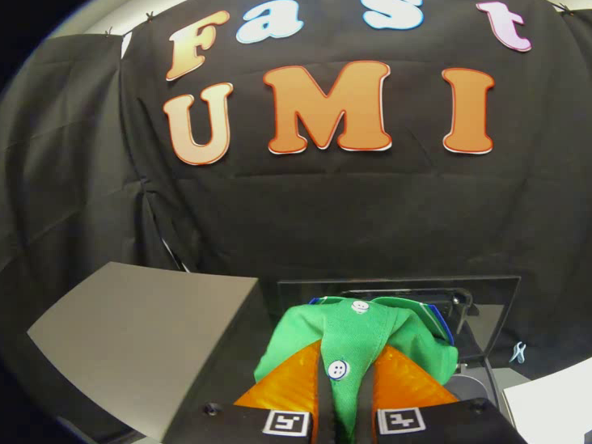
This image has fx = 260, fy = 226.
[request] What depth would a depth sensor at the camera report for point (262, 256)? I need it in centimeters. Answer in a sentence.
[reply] It's roughly 104.5 cm from the lens.
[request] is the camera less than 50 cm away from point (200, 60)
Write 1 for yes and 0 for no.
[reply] 0
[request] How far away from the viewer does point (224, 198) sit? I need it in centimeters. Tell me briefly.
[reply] Around 97.0 cm.
